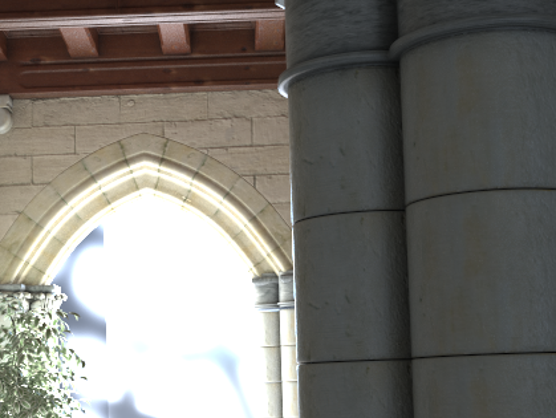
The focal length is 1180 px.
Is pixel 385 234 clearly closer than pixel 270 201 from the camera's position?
Yes

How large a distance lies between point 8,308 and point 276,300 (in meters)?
1.78

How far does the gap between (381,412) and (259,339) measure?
5.87 meters

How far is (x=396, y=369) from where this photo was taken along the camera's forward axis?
181 centimetres

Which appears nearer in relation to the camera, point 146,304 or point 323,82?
point 323,82

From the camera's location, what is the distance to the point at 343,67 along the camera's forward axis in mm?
1885

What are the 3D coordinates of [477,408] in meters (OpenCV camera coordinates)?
(0.28, 0.28, 1.65)

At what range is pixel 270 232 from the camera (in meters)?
7.56

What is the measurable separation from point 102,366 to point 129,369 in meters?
0.21

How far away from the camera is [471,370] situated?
5.46 ft

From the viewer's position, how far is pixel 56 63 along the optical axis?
7.55 metres

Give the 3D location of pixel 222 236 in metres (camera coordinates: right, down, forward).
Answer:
(-0.37, 0.19, 7.75)

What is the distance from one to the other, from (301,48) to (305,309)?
421mm

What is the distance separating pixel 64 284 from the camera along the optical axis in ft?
30.6

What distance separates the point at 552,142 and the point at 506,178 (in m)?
0.09

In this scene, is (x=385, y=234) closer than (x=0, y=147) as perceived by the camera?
Yes

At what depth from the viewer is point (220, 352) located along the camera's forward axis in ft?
30.5

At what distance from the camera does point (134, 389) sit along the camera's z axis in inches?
363

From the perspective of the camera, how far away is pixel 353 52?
186 centimetres

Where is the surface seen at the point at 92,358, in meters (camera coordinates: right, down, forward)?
(-1.48, 1.19, 9.24)

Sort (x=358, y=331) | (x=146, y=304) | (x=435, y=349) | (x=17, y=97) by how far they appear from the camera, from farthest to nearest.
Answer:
1. (x=146, y=304)
2. (x=17, y=97)
3. (x=358, y=331)
4. (x=435, y=349)

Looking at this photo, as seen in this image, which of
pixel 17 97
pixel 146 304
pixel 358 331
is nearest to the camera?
pixel 358 331

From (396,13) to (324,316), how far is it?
1.60 feet
